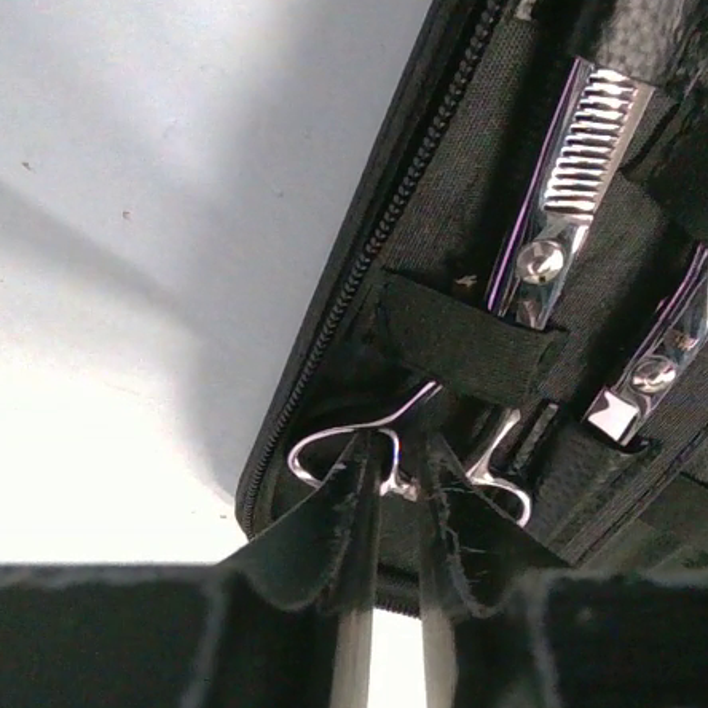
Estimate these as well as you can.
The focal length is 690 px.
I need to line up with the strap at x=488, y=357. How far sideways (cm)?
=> right by 1.8 centimeters
